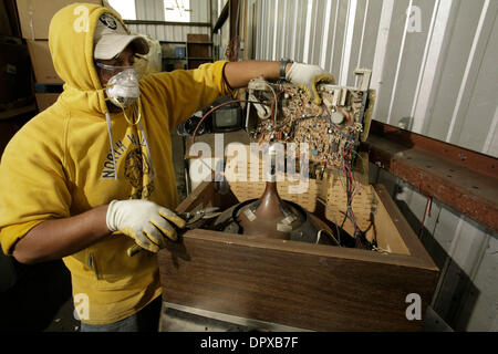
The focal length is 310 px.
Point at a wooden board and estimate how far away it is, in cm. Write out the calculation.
Position in the image: (298, 276)
Edges: (161, 267), (433, 287)
Size in the image = sqrt((433 - 161)^2 + (287 - 267)^2) = 273 px
Actual size ≈ 60.3 cm
Distance from the camera = focal length * actual size / size in the image = 310 * 60.3 / 273 = 68.5 cm
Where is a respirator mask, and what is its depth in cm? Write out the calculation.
Position in the image: (125, 85)
Edges: (124, 66), (128, 121)
Size in the image = sqrt((128 - 124)^2 + (121 - 66)^2) = 55 px
Actual size ≈ 15.4 cm
Distance from the camera = focal length * actual size / size in the image = 310 * 15.4 / 55 = 86.8 cm
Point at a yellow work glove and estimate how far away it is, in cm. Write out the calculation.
Position in the image: (143, 222)
Edges: (107, 211), (175, 232)
Size in the image = sqrt((175 - 107)^2 + (232 - 211)^2) = 71 px
Actual size ≈ 17.0 cm
Distance from the camera = focal length * actual size / size in the image = 310 * 17.0 / 71 = 74.2 cm
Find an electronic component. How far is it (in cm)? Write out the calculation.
Position in the image: (313, 118)
Edges: (249, 107), (369, 125)
Size in the image = sqrt((369 - 249)^2 + (125 - 107)^2) = 121 px
Actual size ≈ 36.2 cm
Distance from the camera = focal length * actual size / size in the image = 310 * 36.2 / 121 = 92.7 cm
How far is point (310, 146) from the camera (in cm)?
96.0
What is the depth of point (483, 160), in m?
0.813
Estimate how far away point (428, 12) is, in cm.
92.4
